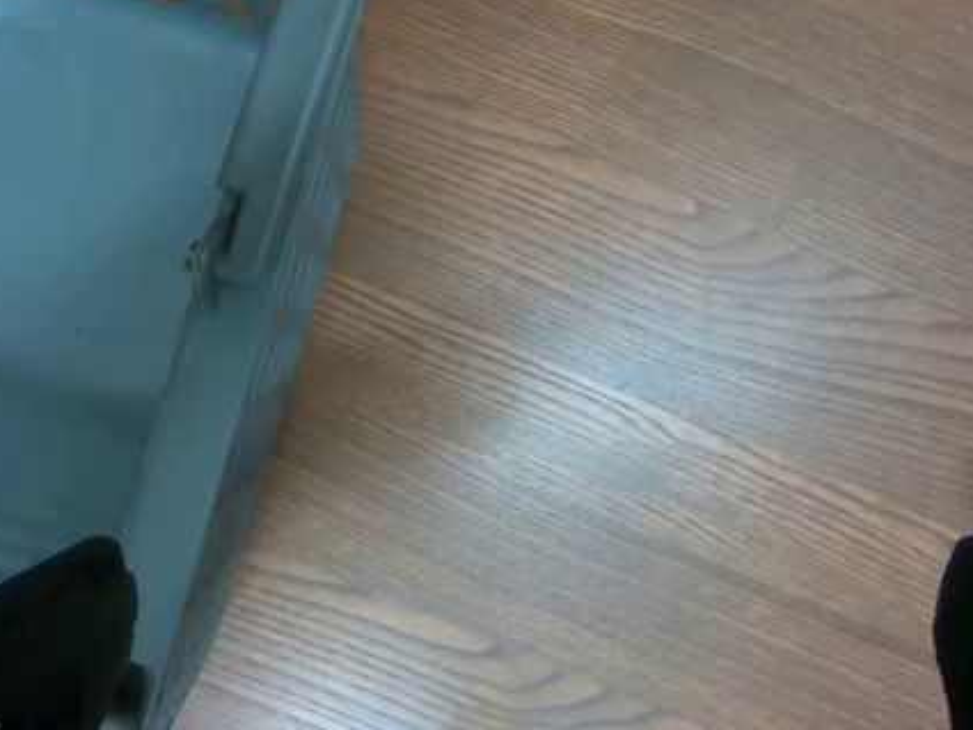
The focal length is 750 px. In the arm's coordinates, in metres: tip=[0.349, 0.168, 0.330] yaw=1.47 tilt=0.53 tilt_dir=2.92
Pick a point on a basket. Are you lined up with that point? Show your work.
Basket: at (62, 101)
Spot straight below the gripper: (455, 416)
Offset right in the picture ≈ -0.219 m
Offset up in the picture ≈ 0.171 m
Picture right, in the arm's axes = (cos(yaw), sin(yaw)) = (cos(1.47), sin(1.47)) = (0.101, 0.995)
Picture up, in the arm's axes = (-sin(yaw), cos(yaw)) = (-0.995, 0.101)
Move = offset right * picture right + offset up * picture up = -0.219 * (0.101, 0.995) + 0.171 * (-0.995, 0.101) = (-0.192, -0.201) m
Goal = tip + move = (0.349, 0.168) + (-0.192, -0.201) = (0.157, -0.033) m
Distance to move = sqrt((-0.192)^2 + (-0.201)^2) = 0.278 m
Lined up (within 0.02 m)? 0.278 >= 0.02, so no
